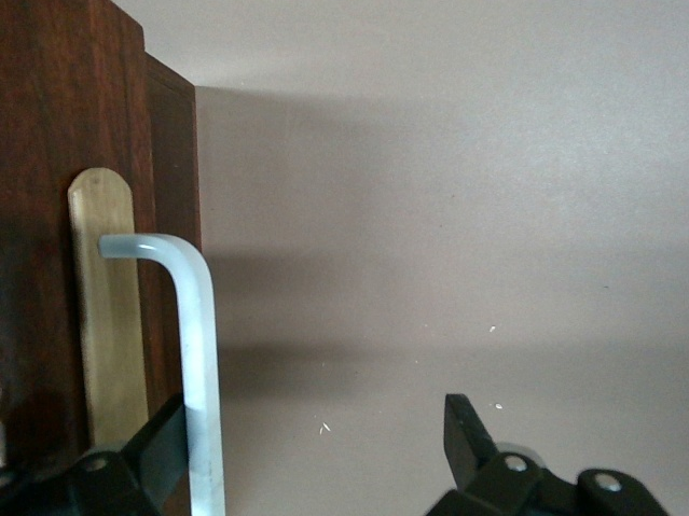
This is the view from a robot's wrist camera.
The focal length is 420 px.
From the camera's viewpoint, the closer of the white handle bar @ column 200, row 366 and the spot at column 237, row 55 is the white handle bar @ column 200, row 366.
Between the white handle bar @ column 200, row 366 and the spot at column 428, row 363, the distance is 19 centimeters.
From the viewpoint of this photo, the spot at column 109, row 101 is 15 centimeters away.
Of the spot at column 428, row 363 and the spot at column 162, row 324, the camera is farther from the spot at column 428, row 363.
The spot at column 412, row 141 lies at roughly 27 centimeters from the camera.
The spot at column 428, row 217 has a depth from the camera of 28 centimeters.
The Euclidean distance from the spot at column 109, row 101 to the spot at column 237, row 55 measures 15 centimeters.
Judging by eye, the spot at column 203, row 74 is 28 centimeters from the camera.
